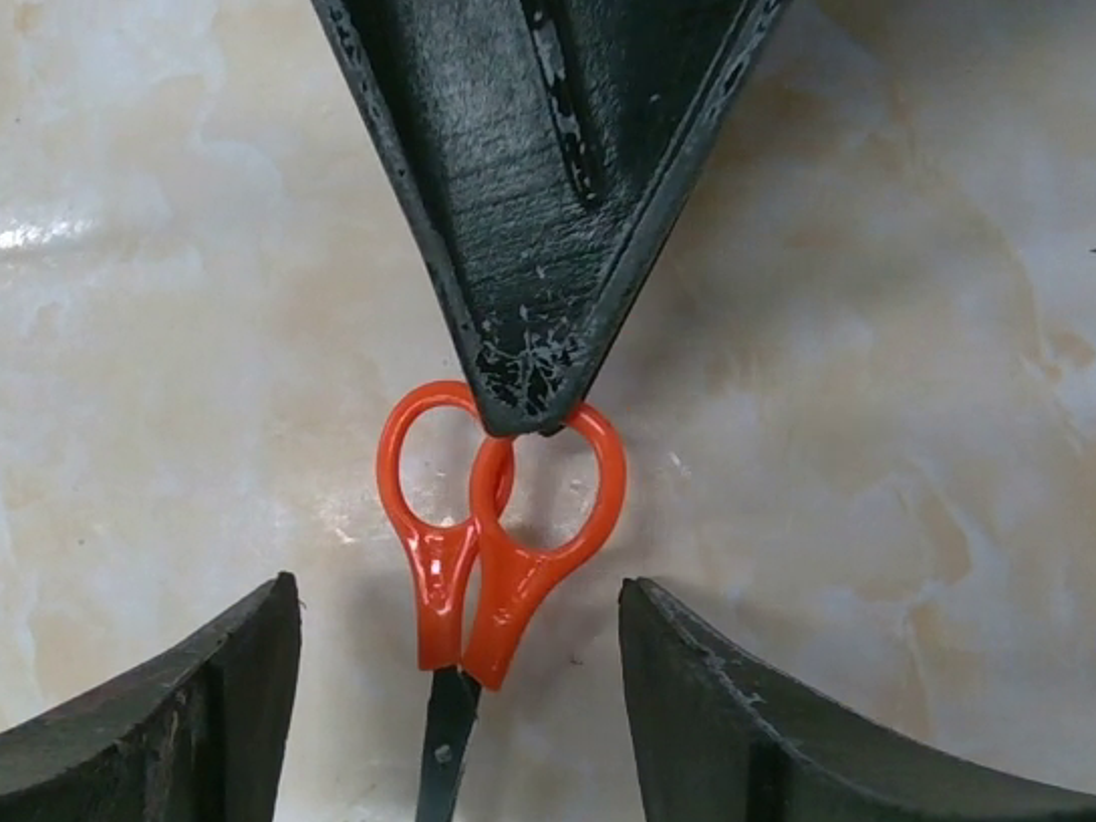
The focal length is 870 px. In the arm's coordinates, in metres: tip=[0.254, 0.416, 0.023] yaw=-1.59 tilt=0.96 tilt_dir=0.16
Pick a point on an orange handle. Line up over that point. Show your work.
Orange handle: at (442, 546)
Spot straight below the gripper: (458, 601)
Error right in the picture ≈ -0.001 m
Error up in the picture ≈ 0.009 m
Picture right, in the arm's axes = (cos(yaw), sin(yaw)) = (cos(-1.59), sin(-1.59)) = (-0.019, -1.000)
Picture up, in the arm's axes = (-sin(yaw), cos(yaw)) = (1.000, -0.019)
Move = error right * picture right + error up * picture up = -0.001 * (-0.019, -1.000) + 0.009 * (1.000, -0.019) = (0.009, 0.001) m
New position = tip + move = (0.254, 0.416) + (0.009, 0.001) = (0.263, 0.417) m
Distance to move = sqrt(0.009^2 + 0.001^2) = 0.009 m
Lined up before the move (within 0.02 m)? 0.009 < 0.02, so yes
